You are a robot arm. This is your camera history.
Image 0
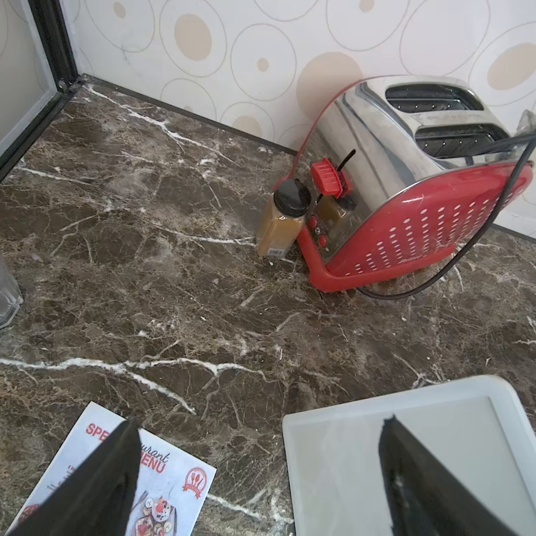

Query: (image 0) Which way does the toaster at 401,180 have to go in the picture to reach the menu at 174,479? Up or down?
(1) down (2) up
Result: (1)
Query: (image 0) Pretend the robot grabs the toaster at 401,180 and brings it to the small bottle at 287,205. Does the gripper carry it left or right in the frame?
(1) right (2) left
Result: (2)
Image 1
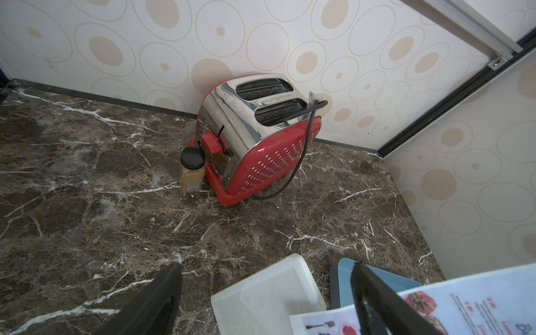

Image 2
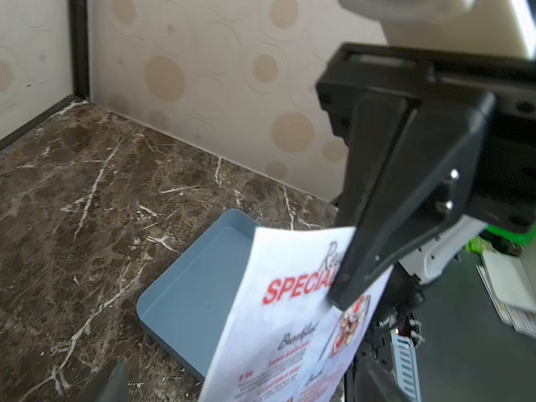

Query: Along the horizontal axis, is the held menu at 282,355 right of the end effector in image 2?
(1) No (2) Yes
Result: (2)
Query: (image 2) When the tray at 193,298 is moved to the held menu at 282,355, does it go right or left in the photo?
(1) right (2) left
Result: (1)
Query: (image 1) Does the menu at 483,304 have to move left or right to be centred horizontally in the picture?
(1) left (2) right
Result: (1)
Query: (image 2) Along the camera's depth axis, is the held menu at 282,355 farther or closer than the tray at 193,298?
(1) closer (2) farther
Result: (1)
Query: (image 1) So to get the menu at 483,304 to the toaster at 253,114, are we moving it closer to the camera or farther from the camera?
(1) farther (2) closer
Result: (1)
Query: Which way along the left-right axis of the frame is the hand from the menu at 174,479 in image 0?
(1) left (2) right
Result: (2)
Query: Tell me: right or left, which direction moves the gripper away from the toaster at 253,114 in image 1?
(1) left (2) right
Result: (2)
